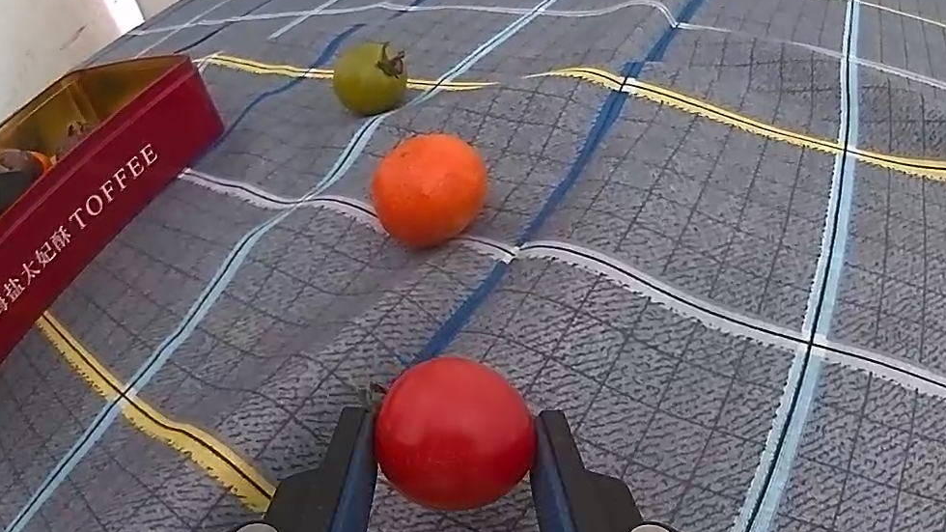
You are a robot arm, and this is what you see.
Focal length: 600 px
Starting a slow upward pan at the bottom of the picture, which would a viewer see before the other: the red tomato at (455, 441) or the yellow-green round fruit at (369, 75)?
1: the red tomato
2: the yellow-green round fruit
1
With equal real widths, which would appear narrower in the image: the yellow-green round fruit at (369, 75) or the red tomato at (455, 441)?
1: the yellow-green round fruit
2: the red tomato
1
